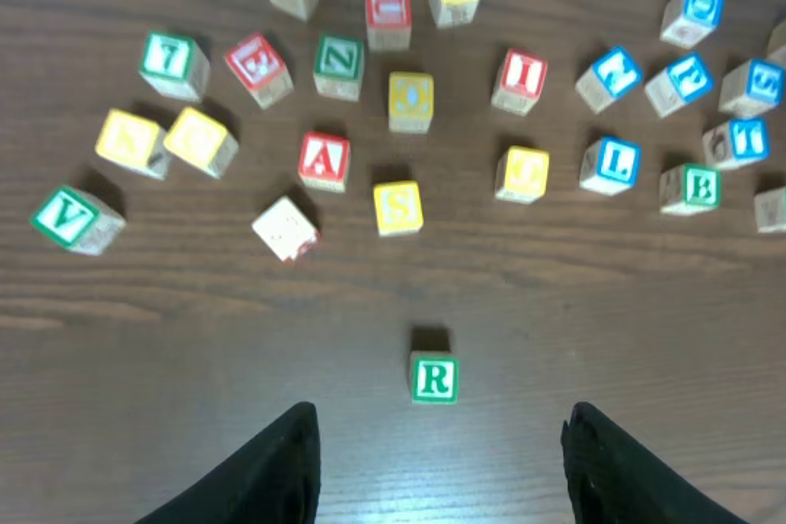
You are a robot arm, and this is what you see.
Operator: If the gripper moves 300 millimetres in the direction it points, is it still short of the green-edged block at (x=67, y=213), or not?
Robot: no
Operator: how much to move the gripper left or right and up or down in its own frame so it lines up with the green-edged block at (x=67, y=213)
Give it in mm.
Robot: 227 millimetres left, then 27 millimetres down
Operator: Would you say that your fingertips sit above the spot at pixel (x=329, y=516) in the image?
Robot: yes
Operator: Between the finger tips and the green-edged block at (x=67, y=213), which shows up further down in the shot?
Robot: the finger tips
